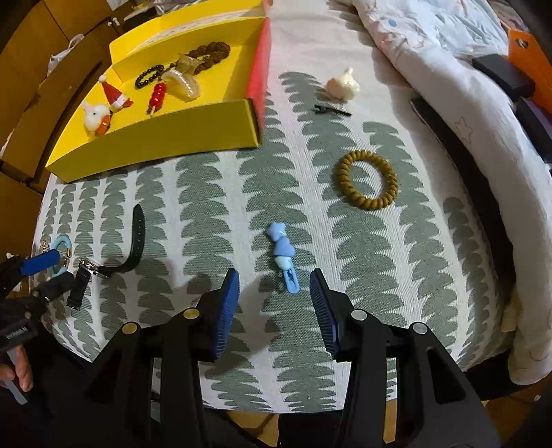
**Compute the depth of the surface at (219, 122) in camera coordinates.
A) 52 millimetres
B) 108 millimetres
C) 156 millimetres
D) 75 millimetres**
C

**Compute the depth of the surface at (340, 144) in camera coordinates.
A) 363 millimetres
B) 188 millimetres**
B

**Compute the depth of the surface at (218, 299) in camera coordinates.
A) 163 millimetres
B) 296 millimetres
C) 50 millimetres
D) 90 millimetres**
D

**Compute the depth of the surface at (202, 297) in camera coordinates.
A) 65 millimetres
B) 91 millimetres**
B

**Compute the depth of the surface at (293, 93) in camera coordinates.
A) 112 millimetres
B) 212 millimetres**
B

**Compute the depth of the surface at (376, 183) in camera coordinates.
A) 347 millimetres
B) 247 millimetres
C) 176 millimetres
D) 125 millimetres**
C

